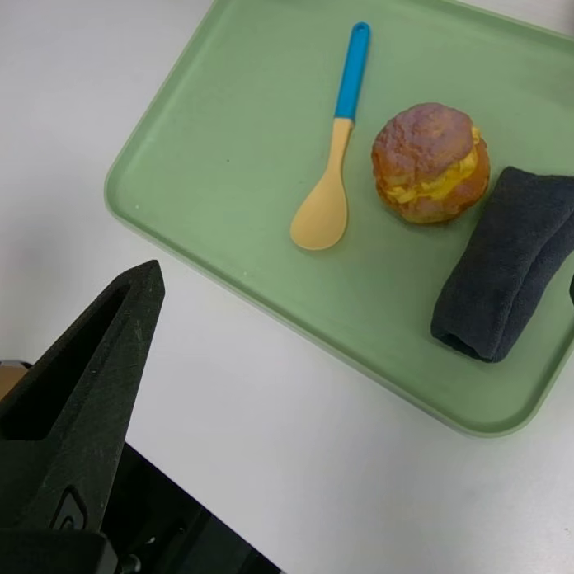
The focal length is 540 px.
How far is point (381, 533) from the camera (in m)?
0.343
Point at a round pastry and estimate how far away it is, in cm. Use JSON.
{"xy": [430, 147], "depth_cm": 32.8}
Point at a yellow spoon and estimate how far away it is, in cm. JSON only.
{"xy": [320, 219], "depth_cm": 39.7}
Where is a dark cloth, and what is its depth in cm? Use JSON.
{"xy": [540, 213], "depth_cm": 31.1}
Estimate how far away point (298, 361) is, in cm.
38.4
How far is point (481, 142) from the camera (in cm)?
34.7
